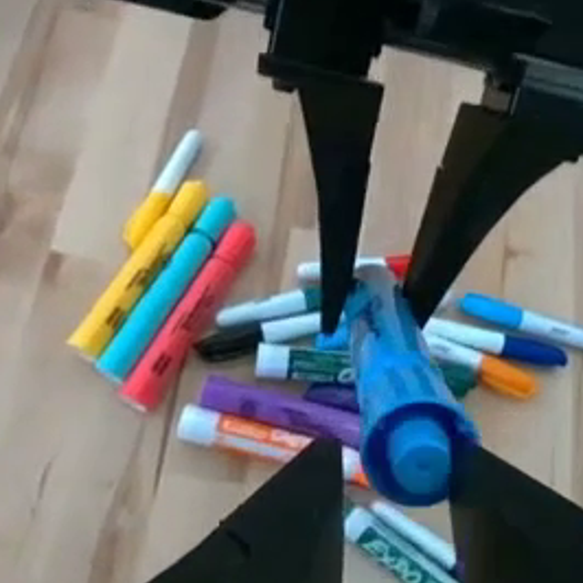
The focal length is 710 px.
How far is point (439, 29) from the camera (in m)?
0.168
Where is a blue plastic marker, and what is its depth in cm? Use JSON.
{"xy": [121, 353], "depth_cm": 36.4}
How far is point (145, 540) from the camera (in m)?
0.351
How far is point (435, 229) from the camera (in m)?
0.194
